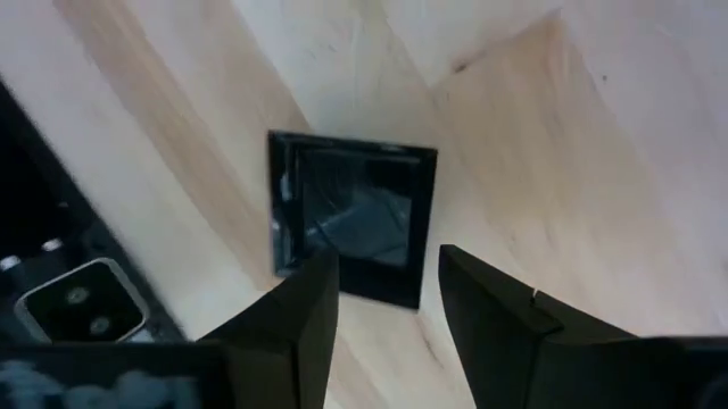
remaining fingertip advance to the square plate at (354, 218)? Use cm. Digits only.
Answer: 4
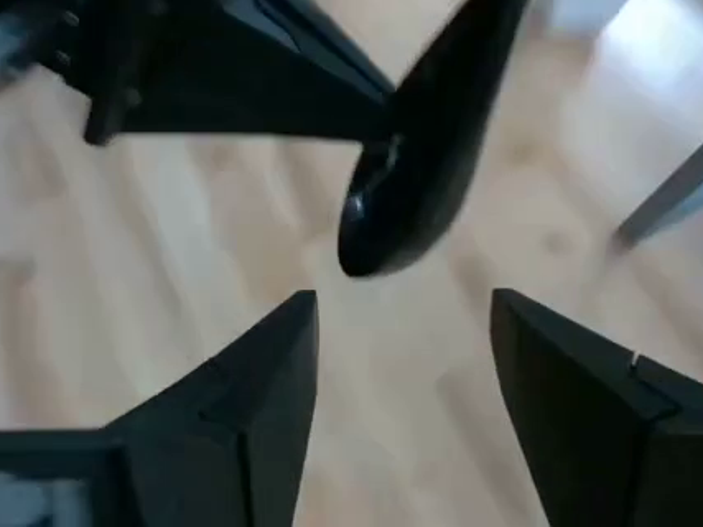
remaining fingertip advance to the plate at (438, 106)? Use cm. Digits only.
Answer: 3
